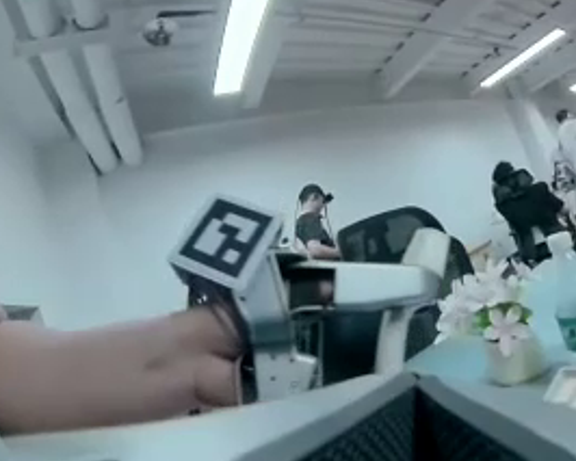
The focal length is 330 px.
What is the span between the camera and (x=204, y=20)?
2.436 metres

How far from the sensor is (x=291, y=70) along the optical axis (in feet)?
11.152

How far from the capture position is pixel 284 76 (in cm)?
349.4

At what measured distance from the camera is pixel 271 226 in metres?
0.237

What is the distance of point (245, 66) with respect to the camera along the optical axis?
2200 millimetres

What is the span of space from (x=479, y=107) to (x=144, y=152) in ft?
13.916

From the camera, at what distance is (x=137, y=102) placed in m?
3.218

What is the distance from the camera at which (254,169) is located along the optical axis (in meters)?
3.305

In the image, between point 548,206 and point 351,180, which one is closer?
point 548,206

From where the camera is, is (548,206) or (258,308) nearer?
(258,308)

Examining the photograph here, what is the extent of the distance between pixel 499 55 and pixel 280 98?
119.18 inches

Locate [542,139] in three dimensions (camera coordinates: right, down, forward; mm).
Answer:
(3650, -1367, 3707)

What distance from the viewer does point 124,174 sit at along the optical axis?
3.137 metres

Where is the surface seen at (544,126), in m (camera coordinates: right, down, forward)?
(3.714, -1.589, 3.701)

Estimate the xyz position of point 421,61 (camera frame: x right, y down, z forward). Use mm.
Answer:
(1308, -1827, 3034)

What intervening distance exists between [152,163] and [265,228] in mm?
3264

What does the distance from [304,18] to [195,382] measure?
3.085 m

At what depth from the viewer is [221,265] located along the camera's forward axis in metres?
0.228

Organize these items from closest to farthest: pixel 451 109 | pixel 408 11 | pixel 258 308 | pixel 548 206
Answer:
pixel 258 308, pixel 548 206, pixel 408 11, pixel 451 109

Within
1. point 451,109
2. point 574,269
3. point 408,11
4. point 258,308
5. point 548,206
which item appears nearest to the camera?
point 258,308

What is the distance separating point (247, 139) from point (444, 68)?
2808 mm

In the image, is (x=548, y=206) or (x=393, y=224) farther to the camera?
(x=548, y=206)

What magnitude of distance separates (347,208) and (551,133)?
3534 mm
